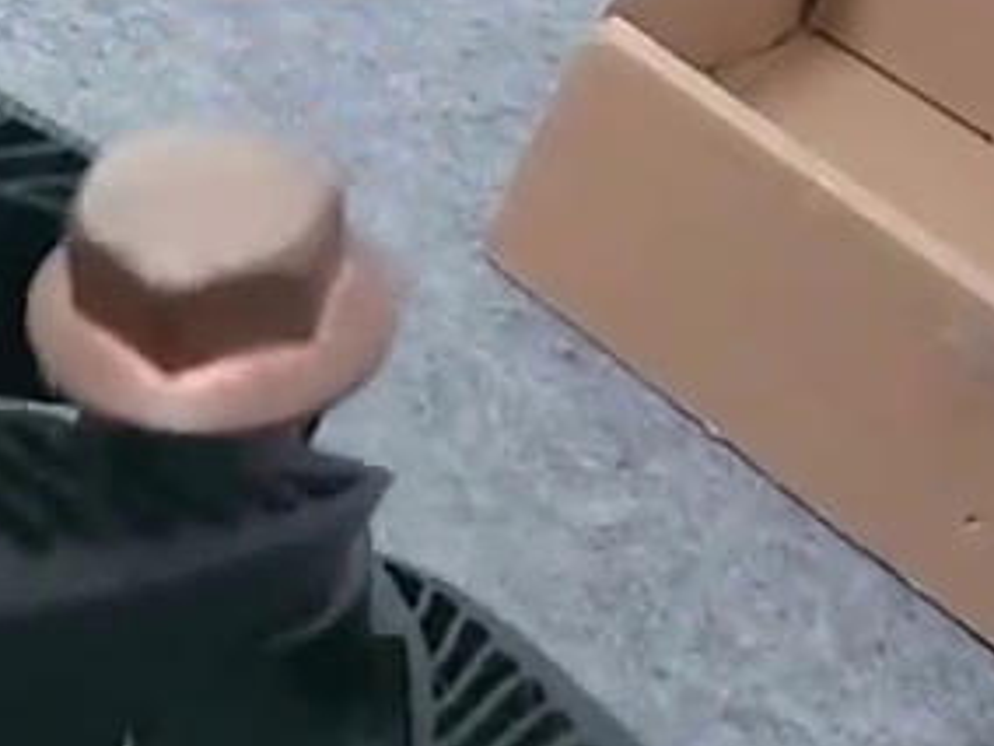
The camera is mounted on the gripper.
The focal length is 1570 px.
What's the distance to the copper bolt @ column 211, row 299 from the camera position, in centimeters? I'd say 8.2 cm.
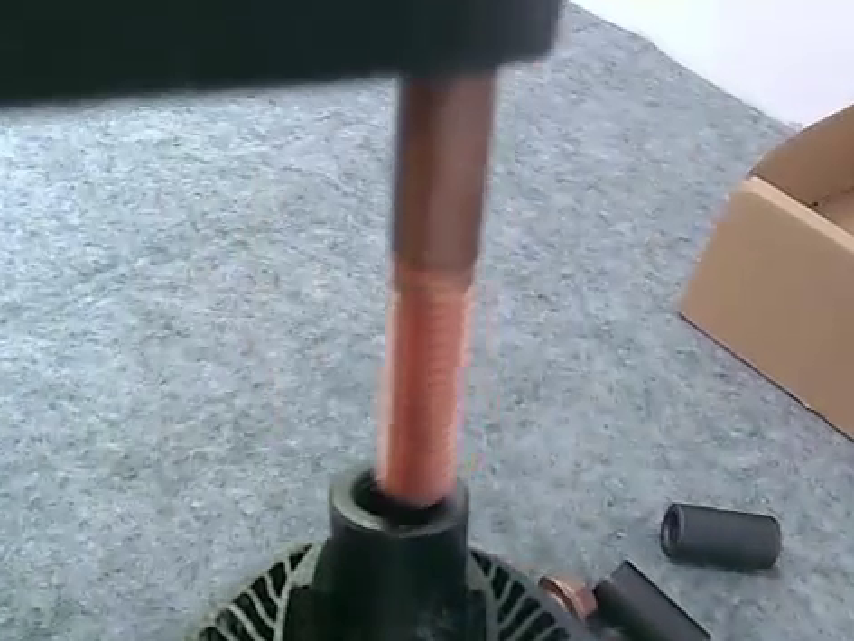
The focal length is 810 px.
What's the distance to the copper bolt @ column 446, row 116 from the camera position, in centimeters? I'd say 8.4 cm.
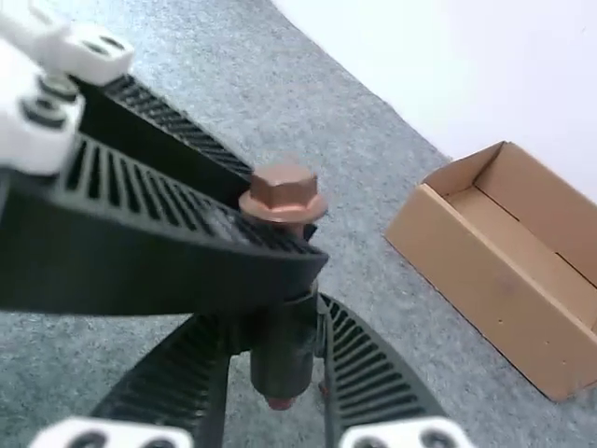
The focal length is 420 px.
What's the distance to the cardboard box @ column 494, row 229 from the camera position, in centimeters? I'd say 45.6 cm.
